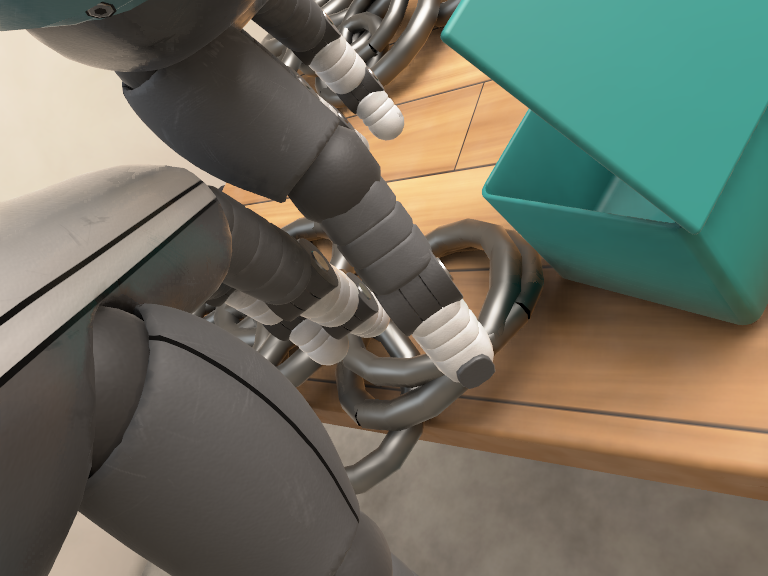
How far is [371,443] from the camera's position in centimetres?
152.9

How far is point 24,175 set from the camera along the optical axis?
1.592 meters

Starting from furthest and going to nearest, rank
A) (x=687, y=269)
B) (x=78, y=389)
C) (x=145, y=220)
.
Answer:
1. (x=687, y=269)
2. (x=145, y=220)
3. (x=78, y=389)

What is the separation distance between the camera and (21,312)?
70 mm

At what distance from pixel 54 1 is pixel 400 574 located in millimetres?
94

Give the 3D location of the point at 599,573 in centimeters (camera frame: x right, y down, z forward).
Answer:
(34.9, 46.3, 109.6)

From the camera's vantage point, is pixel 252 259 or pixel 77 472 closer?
pixel 77 472

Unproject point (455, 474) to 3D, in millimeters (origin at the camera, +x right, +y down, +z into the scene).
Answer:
(143, 373, 1354)

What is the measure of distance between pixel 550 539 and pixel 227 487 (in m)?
1.204

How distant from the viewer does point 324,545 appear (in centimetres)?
9.3

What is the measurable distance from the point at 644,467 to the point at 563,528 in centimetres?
90.4

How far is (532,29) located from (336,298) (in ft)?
0.413

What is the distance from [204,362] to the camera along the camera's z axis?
85 millimetres

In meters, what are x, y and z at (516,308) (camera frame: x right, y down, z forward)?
(0.074, 0.011, 0.376)

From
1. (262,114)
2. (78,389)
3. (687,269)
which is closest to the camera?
(78,389)

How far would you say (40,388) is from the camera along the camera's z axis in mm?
66

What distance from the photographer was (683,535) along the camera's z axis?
1.048 meters

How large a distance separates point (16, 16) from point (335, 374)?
15.38 inches

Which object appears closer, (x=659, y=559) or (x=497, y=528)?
(x=659, y=559)

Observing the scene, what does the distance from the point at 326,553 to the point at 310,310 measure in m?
0.090

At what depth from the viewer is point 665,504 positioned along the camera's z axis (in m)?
1.086

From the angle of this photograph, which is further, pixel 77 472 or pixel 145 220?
pixel 145 220

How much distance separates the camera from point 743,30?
26.0 cm
